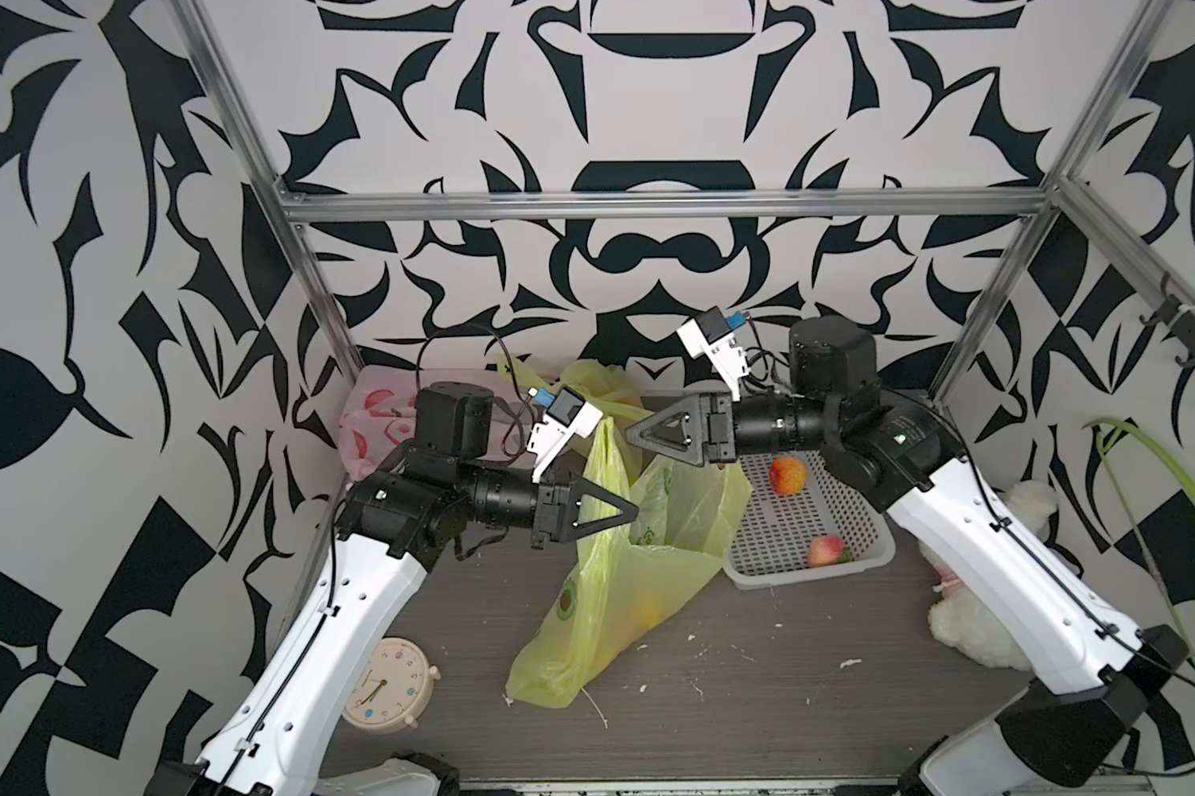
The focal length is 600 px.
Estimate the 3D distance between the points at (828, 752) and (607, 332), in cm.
78.9
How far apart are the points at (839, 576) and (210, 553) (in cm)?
87.8
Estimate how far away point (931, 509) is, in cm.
46.4
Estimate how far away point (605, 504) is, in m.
0.59
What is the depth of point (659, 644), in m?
0.89
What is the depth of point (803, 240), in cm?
102.2
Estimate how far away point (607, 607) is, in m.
0.62
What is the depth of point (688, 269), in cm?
106.6
